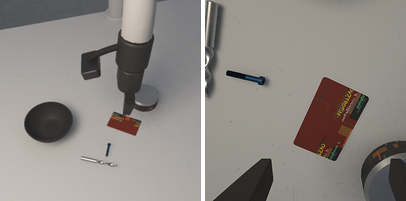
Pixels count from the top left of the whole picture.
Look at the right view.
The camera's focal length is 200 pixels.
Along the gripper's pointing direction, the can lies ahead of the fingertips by 56 mm.
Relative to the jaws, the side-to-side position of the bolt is 85 mm left.
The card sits 92 mm from the gripper's fingertips.
